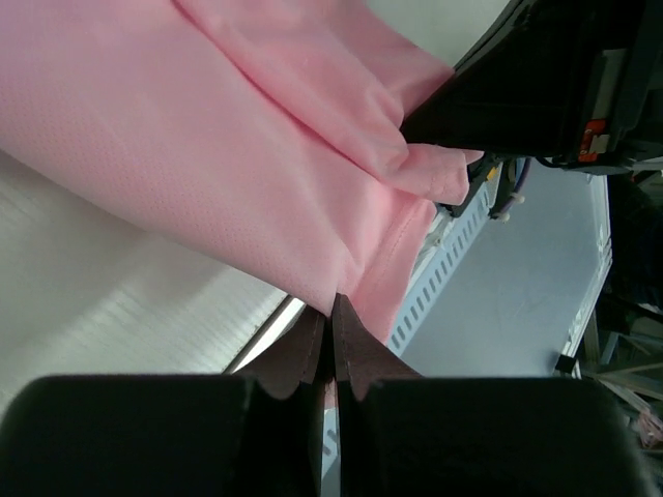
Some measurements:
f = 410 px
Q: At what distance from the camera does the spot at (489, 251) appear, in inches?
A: 17.0in
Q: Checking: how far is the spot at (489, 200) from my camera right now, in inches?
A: 16.4in
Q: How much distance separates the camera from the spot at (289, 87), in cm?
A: 19.7cm
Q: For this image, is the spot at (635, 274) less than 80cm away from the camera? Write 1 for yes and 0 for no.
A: 0
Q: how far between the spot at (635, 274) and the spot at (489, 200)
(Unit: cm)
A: 150.6cm
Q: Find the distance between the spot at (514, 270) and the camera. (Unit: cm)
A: 48.7cm
